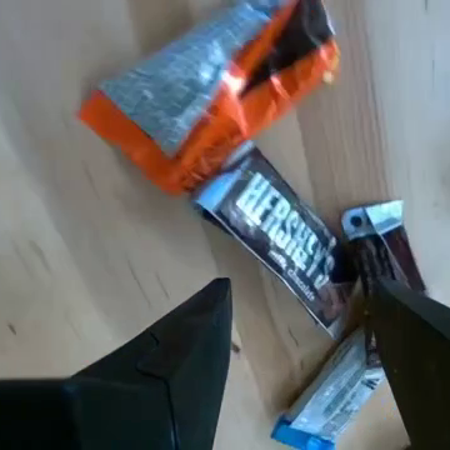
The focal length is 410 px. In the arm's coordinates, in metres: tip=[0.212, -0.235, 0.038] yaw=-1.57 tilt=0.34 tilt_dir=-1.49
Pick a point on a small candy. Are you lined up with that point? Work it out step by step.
Small candy: pixel (280, 238)
Spot straight below the gripper: (267, 248)
Gap right in the picture: about 0.005 m
Gap up in the picture: about 0.003 m
Picture right, in the arm's axes = (cos(yaw), sin(yaw)) = (cos(-1.57), sin(-1.57)) = (0.001, -1.000)
Picture up, in the arm's axes = (-sin(yaw), cos(yaw)) = (1.000, 0.001)
Move = gap right * picture right + gap up * picture up = 0.005 * (0.001, -1.000) + 0.003 * (1.000, 0.001) = (0.003, -0.005) m
Goal = tip + move = (0.212, -0.235) + (0.003, -0.005) = (0.215, -0.240) m
Length of the move = sqrt(0.003^2 + (-0.005)^2) = 0.006 m
Lined up (within 0.02 m)? 0.006 < 0.02, so yes
